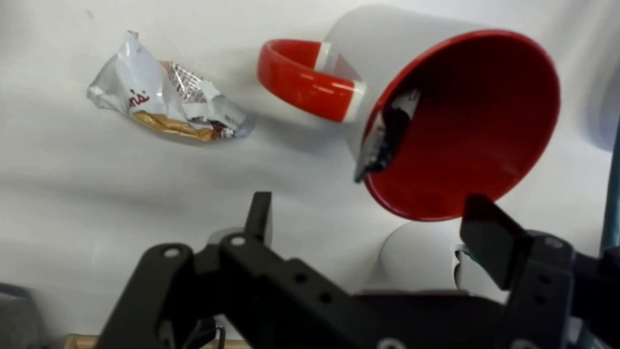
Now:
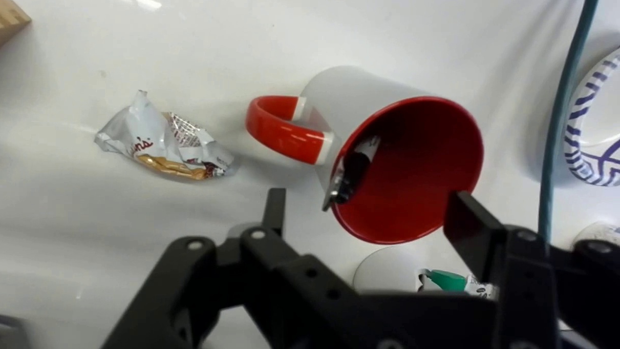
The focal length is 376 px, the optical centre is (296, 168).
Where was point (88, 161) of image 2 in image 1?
[82, 120]
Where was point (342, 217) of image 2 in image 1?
[376, 190]
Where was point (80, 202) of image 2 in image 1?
[77, 165]
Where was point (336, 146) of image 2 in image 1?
[370, 99]
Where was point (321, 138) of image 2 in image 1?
[350, 89]
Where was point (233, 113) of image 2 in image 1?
[243, 62]
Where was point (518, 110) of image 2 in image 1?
[585, 60]
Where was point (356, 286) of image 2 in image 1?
[381, 263]
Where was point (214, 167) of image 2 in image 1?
[223, 127]
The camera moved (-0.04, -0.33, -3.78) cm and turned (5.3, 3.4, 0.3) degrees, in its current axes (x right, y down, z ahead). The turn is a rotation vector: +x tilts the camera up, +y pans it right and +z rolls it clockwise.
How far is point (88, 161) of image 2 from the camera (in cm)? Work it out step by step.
Same point in image 1: (82, 120)
Lens distortion: small
Corrected for the turn = (82, 120) rotated by (-5.3, -3.4, -0.3) degrees = (53, 155)
Disparity in x = 53 - 88 = -35 px
Pixels from centre = 53 - 296 = -243 px
Depth = (focal length * move right - pixels from centre * move ahead) / disparity = (376 * (-0.04) - (-243) * (-3.78)) / (-35) = (-15.04 - 918.54) / (-35) = -933.58 / (-35) = 26.7 cm
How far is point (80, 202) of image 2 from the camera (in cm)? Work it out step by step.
Same point in image 1: (77, 165)
Lens distortion: small
Corrected for the turn = (77, 165) rotated by (-5.3, -3.4, -0.3) degrees = (45, 202)
Disparity in x = 45 - 80 = -35 px
Pixels from centre = 45 - 296 = -251 px
Depth = (focal length * move right - pixels from centre * move ahead) / disparity = (376 * (-0.04) - (-251) * (-3.78)) / (-35) = (-15.04 - 948.78) / (-35) = -963.82 / (-35) = 27.5 cm
